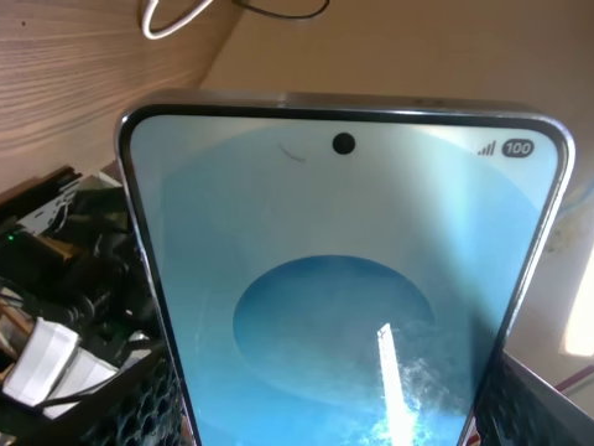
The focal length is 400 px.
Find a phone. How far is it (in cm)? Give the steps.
Pixel: (343, 214)
Edge pixels: (148, 268), (530, 275)
Apparent size = √((530 − 148)² + (275 − 268)²) = 382 px
True size ≈ 7.1 cm
Distance = focal length × true size / apparent size = 400 × 7.1 / 382 = 7.4 cm
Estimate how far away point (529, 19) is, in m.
0.724
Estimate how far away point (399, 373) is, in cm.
8.7
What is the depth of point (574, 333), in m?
1.507
